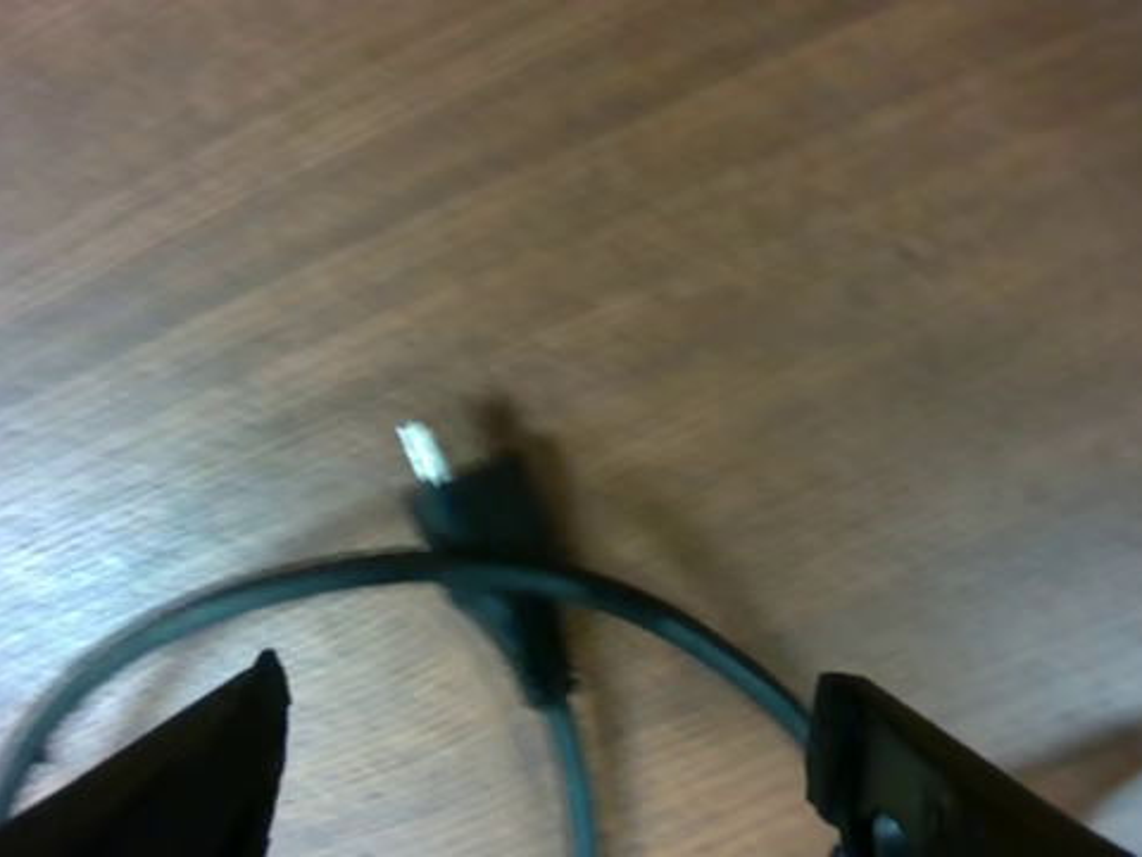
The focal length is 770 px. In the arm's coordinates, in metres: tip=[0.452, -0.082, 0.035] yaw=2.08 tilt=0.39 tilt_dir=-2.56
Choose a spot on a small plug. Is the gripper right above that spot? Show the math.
Small plug: pixel (479, 510)
Spot straight below the gripper: (566, 614)
Gap right in the picture: about -0.015 m
Gap up in the picture: about 0.018 m
Picture right, in the arm's axes = (cos(yaw), sin(yaw)) = (cos(2.08), sin(2.08)) = (-0.487, 0.873)
Picture up, in the arm's axes = (-sin(yaw), cos(yaw)) = (-0.873, -0.487)
Move = gap right * picture right + gap up * picture up = -0.015 * (-0.487, 0.873) + 0.018 * (-0.873, -0.487) = (-0.008, -0.022) m
Goal = tip + move = (0.452, -0.082) + (-0.008, -0.022) = (0.444, -0.104) m
Length of the move = sqrt((-0.008)^2 + (-0.022)^2) = 0.023 m
Lined up (within 0.02 m)? 0.023 >= 0.02, so no
